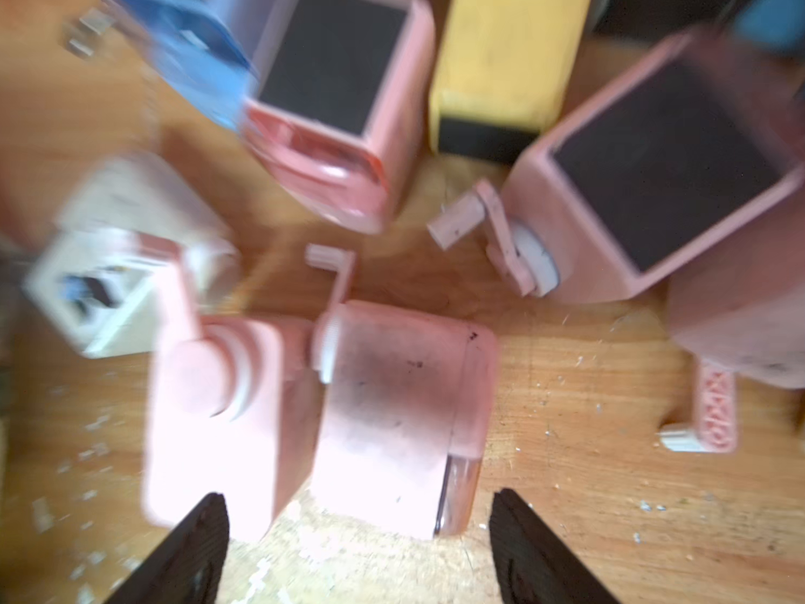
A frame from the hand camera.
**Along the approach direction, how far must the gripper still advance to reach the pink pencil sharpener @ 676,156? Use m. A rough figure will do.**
~0.05 meters

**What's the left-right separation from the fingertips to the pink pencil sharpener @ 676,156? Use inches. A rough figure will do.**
right: 4 inches

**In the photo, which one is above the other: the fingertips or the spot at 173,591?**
the fingertips

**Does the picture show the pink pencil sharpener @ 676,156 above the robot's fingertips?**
yes

